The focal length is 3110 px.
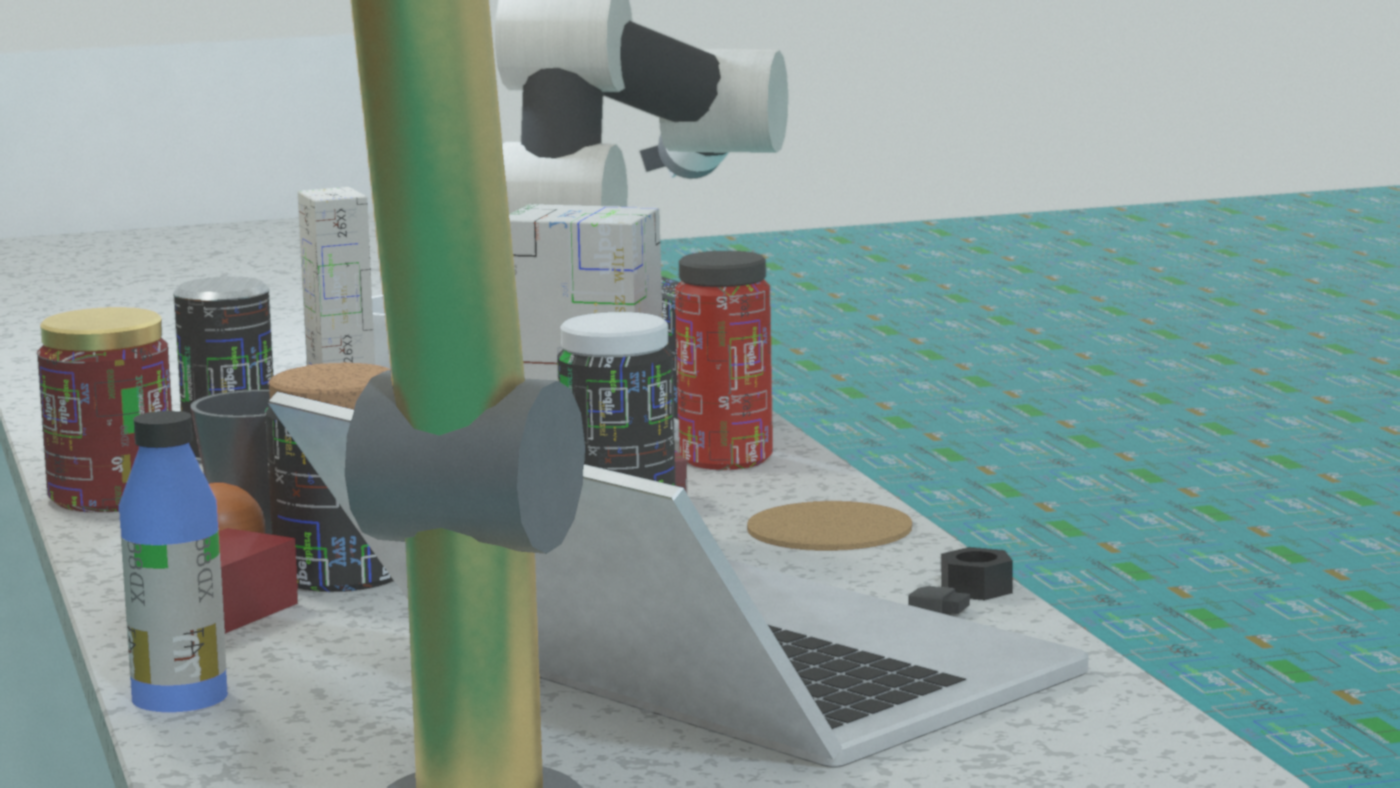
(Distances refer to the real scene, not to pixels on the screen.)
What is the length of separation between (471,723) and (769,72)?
1140 millimetres

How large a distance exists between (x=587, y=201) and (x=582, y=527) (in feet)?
2.847

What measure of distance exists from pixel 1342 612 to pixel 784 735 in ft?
8.324

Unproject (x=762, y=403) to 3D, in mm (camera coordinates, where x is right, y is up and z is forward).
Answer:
(42, -6, 2106)

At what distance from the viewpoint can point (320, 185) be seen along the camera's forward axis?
314.4cm

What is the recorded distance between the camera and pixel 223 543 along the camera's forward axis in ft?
5.939

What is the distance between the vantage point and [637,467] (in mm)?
1884

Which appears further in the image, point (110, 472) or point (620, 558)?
point (110, 472)

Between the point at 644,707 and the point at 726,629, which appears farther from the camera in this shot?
the point at 644,707

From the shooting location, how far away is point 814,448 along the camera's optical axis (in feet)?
7.101

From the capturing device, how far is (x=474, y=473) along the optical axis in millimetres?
1330

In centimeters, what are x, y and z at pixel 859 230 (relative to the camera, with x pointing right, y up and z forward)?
(34.5, 35.4, 672.3)

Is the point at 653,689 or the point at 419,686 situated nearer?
the point at 419,686

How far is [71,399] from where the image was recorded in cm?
201.7

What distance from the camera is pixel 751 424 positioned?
6.896ft

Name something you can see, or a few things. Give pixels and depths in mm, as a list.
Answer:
- laptop (706,639): 1512 mm

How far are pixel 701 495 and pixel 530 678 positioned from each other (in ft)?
2.210

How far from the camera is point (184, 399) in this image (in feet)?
7.067
